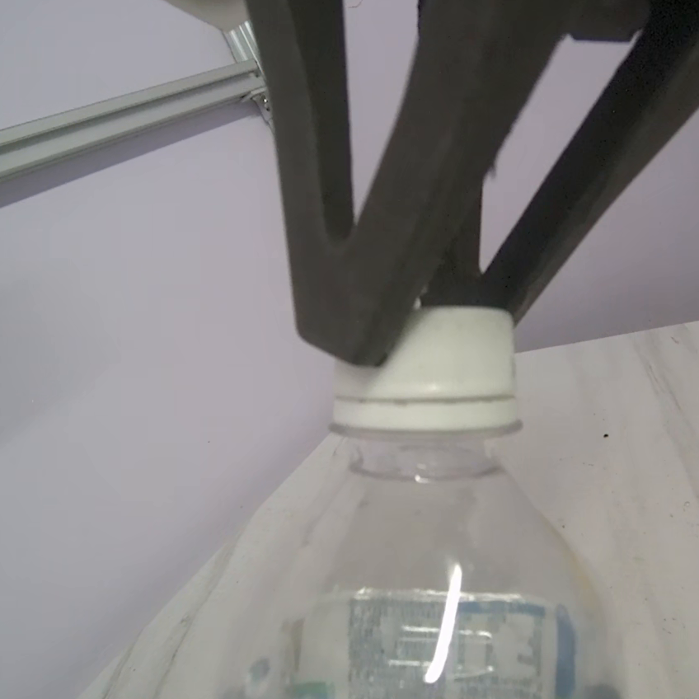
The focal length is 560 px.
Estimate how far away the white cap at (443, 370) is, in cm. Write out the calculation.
True size: about 2.6 cm
Edge pixels: (336, 375), (514, 367)
Apparent size = sqrt((514 - 336)^2 + (375 - 367)^2) = 178 px
Distance from the camera = focal length * true size / apparent size = 560 * 2.6 / 178 = 8.2 cm
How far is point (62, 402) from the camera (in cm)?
50.6
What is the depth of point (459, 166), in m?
0.063
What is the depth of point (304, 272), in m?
0.081
